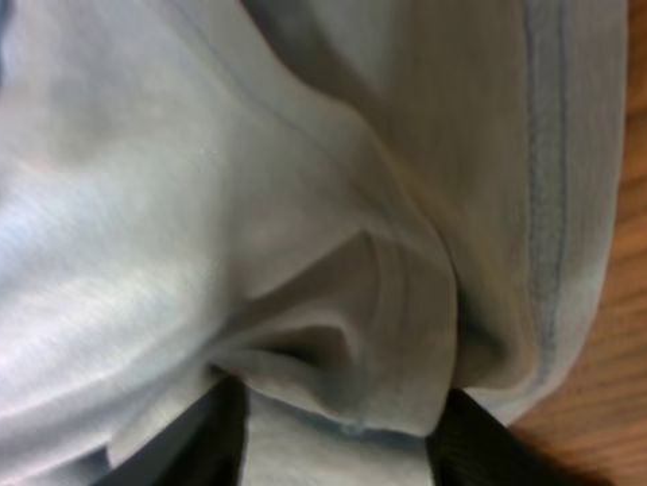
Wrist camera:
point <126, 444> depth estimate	0.13 metres
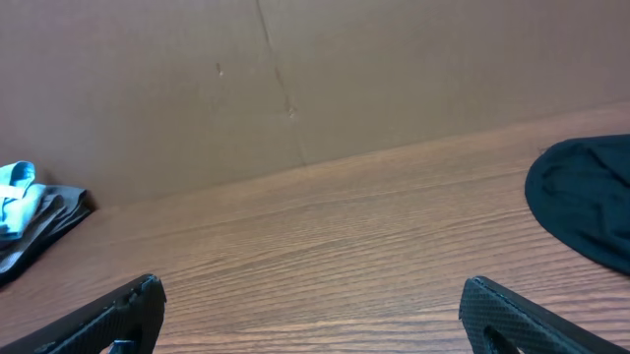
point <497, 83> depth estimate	0.54 metres
